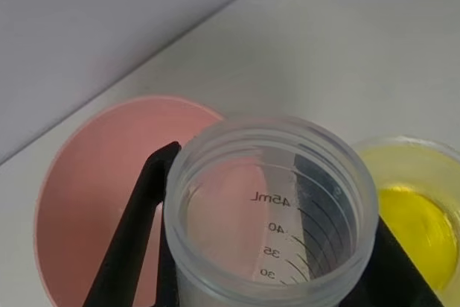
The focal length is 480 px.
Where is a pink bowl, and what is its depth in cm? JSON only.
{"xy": [100, 159], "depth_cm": 31.9}
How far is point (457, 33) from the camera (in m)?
0.305
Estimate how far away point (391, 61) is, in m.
0.316
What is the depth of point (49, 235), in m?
0.302
